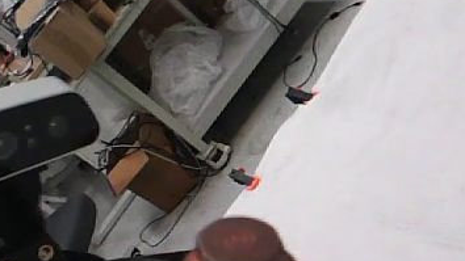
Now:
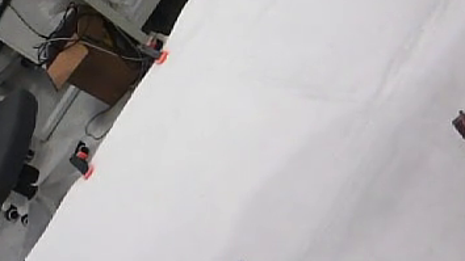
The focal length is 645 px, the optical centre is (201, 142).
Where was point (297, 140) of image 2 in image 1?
out of view
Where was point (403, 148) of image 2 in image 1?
out of view
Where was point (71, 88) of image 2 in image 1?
[127, 193]
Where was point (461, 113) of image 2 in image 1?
out of view
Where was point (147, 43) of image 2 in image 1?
[207, 153]
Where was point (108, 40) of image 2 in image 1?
[168, 148]
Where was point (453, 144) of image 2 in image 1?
out of view
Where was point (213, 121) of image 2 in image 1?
out of view
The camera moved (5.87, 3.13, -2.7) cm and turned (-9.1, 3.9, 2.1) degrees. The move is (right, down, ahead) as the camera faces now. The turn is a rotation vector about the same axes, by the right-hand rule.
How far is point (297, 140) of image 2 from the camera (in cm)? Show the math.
Same point in image 1: out of view, so can't triangulate
Depth ≈ 53.4 cm
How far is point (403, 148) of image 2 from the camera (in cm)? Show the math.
Same point in image 1: out of view, so can't triangulate
Depth ≈ 44.5 cm
